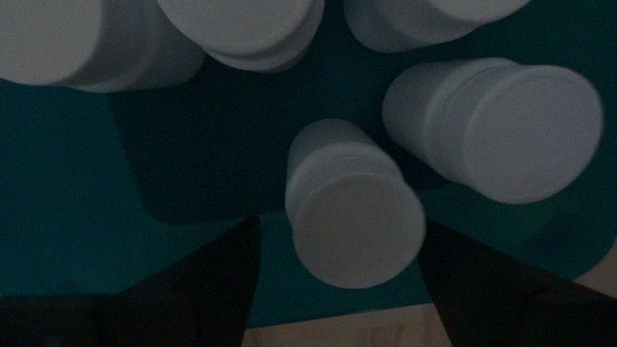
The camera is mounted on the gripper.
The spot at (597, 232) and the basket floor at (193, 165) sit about 16 centimeters from each other.
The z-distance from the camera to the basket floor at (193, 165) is 15 centimeters.
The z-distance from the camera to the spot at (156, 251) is 14 centimeters.
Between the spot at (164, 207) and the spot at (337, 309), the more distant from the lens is the spot at (164, 207).
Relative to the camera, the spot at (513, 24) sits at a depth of 11 centimeters.
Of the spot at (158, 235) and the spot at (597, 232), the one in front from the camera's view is the spot at (597, 232).
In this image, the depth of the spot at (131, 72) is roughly 8 centimeters.
